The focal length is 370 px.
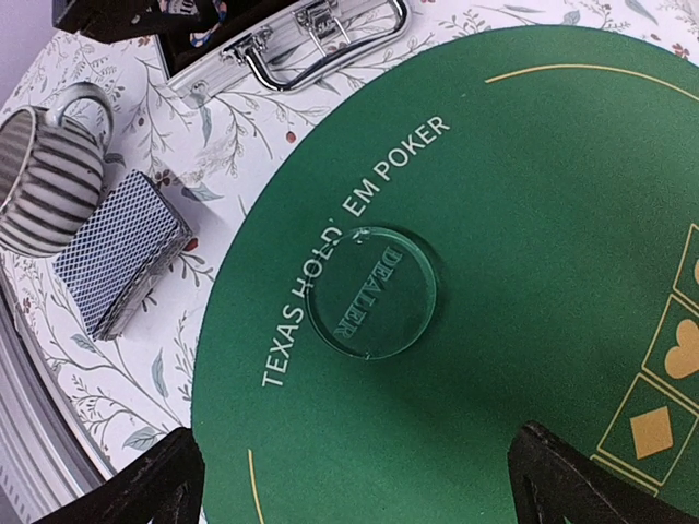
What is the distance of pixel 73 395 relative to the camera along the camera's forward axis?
0.652 ft

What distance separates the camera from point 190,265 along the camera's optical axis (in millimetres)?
198

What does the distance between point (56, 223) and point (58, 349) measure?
0.098 m

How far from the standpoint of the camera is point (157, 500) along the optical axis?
0.071 metres

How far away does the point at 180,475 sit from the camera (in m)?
0.082

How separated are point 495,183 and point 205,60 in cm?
17.9

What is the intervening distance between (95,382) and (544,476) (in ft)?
0.823

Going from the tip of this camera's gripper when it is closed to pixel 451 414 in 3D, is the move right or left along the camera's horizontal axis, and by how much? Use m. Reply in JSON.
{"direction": "right", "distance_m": 0.044}

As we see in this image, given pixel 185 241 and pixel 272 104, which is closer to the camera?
pixel 185 241

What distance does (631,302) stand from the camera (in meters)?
0.147

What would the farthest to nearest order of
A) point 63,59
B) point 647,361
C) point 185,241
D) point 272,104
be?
point 63,59 > point 272,104 > point 185,241 > point 647,361

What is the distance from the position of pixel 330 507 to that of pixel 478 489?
0.236 ft

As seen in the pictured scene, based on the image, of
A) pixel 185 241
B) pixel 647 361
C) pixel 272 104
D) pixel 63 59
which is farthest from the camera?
pixel 63 59

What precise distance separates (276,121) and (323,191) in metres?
0.058

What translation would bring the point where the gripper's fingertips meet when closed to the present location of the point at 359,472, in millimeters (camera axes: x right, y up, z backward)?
(3, -48, -63)

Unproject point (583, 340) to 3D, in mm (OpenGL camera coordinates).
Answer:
(109, -38, -149)

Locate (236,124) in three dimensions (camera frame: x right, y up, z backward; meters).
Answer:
(-0.071, 0.083, -0.212)

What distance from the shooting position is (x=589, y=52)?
177 mm

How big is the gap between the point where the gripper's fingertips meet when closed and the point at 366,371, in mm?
73

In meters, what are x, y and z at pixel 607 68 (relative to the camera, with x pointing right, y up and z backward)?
(0.160, 0.119, -0.172)

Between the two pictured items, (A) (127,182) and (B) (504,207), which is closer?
(B) (504,207)

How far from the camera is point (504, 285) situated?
162 mm

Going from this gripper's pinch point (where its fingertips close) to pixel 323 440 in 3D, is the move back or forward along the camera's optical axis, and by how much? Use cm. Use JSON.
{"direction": "forward", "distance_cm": 6.9}

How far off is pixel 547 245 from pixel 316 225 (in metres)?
0.115

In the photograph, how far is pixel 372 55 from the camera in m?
0.204

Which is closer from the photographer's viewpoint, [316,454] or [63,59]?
[316,454]

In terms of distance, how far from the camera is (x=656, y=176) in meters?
0.155
